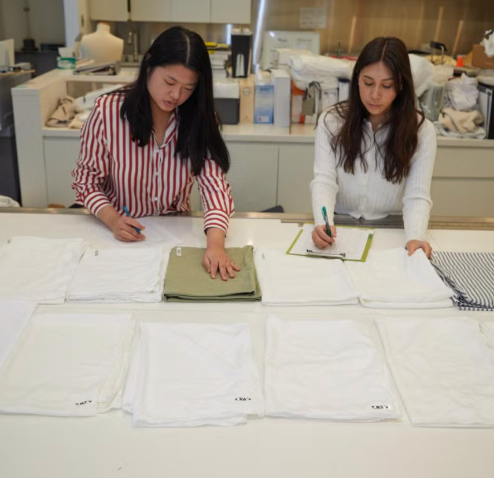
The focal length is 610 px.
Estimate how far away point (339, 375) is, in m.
1.117
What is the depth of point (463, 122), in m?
3.121
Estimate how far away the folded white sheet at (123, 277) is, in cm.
143.4
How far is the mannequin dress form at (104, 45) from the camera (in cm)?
371.7
